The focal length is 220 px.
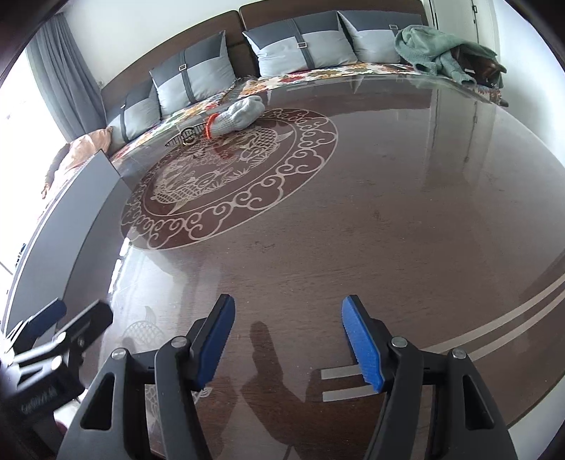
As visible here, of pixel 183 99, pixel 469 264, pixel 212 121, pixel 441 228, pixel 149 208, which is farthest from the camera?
pixel 183 99

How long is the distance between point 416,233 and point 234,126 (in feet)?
1.039

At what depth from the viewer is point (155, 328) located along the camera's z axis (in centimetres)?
14.7

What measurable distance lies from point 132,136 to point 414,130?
1606mm

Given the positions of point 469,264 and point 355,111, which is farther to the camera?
point 355,111

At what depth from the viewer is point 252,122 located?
1.126ft

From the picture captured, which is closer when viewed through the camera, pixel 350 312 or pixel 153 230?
pixel 350 312

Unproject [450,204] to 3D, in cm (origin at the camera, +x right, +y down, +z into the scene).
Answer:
(14.5, -2.5, 14.8)

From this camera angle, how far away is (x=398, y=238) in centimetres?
14.3

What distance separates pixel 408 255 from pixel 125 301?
26.0 cm

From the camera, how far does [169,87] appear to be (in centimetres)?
105.8

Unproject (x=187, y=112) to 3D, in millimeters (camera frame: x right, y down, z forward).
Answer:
(-541, -679, 1032)

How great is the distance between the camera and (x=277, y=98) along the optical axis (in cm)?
43.6

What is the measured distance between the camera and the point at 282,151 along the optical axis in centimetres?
26.2

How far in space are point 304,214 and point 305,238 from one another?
0.026m

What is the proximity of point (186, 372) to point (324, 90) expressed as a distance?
52.0 centimetres

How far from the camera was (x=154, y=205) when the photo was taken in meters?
0.272

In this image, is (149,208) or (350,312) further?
(149,208)

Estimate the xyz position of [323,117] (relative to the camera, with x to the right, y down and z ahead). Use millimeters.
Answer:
(64, -178, 306)

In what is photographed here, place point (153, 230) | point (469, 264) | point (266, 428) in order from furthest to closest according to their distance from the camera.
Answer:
point (153, 230)
point (469, 264)
point (266, 428)

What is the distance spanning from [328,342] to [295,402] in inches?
1.64

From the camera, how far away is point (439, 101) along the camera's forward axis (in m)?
0.290

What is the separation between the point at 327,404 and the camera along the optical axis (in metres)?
0.089
